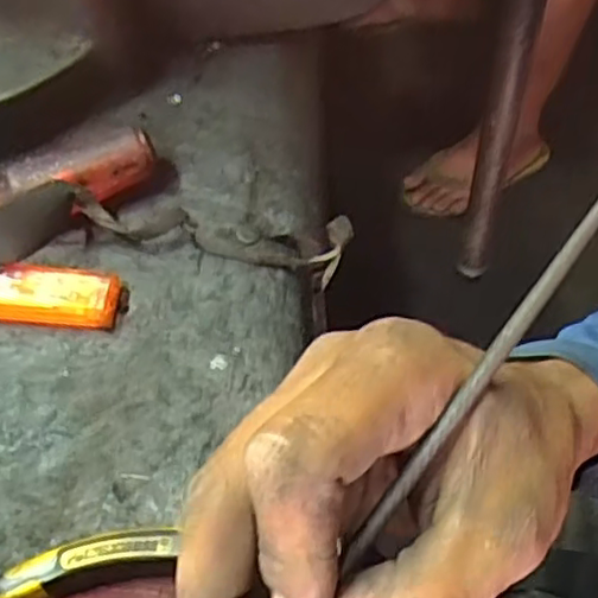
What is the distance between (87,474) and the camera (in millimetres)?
286

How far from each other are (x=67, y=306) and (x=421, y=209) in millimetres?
1201

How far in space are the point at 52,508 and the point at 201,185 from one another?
151 millimetres

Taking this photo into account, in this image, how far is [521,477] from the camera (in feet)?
0.624

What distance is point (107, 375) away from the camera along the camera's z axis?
1.001 ft

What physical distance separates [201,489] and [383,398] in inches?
2.05

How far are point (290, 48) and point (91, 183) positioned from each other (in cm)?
12.0

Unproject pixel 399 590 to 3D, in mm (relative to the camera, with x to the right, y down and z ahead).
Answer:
(24, 70, 172)

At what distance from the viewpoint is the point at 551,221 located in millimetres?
1386

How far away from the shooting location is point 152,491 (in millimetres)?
278

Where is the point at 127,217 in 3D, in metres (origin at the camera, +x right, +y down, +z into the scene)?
(-0.071, -0.031, 0.342)

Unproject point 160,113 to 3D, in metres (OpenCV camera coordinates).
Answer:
(-0.061, -0.079, 0.375)

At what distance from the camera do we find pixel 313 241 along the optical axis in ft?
1.136

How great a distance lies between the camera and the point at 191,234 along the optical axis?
33.2 cm

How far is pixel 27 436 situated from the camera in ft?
0.970

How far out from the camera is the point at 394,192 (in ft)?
5.977
